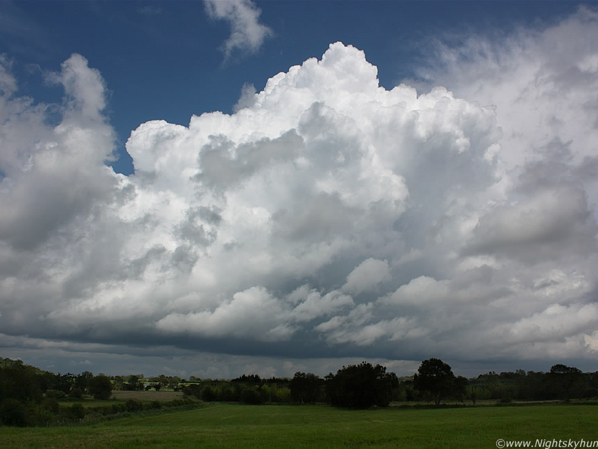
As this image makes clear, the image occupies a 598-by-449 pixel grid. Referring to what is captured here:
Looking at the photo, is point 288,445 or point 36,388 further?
point 36,388

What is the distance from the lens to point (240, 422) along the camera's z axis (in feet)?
237

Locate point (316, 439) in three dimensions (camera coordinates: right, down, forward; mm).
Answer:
(1480, 17502, 37281)

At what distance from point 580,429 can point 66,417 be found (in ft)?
225

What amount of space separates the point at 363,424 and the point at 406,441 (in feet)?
55.4

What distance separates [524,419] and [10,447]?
49.0m

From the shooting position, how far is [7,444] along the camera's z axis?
3421 centimetres

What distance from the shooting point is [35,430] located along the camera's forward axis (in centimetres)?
4775

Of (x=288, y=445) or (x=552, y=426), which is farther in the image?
(x=552, y=426)

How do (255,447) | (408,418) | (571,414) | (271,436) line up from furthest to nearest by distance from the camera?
(408,418), (571,414), (271,436), (255,447)

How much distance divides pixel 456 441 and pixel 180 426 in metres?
33.5

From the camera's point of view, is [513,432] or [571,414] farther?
[571,414]

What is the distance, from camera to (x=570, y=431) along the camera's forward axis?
39.1 m

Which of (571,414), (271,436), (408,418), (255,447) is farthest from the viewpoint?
(408,418)

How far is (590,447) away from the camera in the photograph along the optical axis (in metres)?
31.8

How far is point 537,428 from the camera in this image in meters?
41.2

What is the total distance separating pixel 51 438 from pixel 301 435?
21047mm

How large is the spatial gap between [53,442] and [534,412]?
63111mm

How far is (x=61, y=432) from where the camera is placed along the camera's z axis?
148 ft

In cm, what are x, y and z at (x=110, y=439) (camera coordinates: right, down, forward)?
(-1560, 1768, 3803)

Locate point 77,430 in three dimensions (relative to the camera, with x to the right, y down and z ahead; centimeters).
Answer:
(-2319, 2143, 4816)

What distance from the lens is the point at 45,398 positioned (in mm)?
79870

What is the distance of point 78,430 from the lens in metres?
47.1
